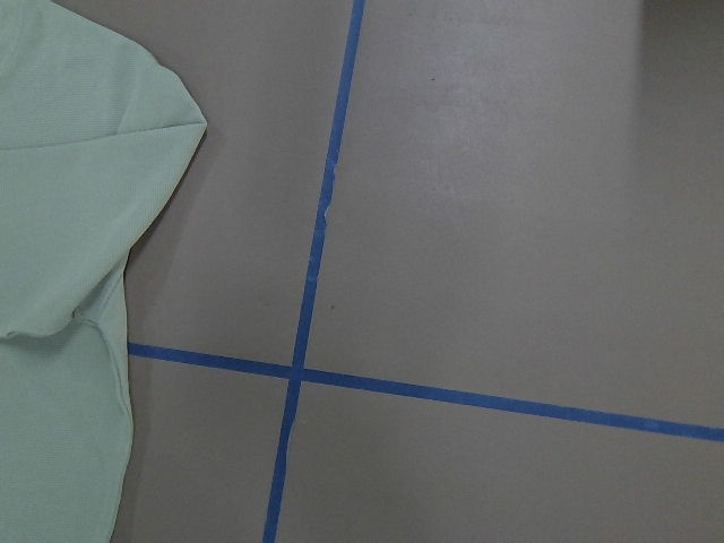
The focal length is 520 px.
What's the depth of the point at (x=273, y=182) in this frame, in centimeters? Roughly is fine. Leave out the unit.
45
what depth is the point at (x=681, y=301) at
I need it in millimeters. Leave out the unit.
418
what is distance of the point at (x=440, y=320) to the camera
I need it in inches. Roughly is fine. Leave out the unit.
17
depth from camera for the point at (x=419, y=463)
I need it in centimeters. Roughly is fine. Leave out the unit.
41
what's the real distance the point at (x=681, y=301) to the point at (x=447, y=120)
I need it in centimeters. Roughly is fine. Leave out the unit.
24
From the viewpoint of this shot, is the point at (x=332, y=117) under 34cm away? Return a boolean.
False
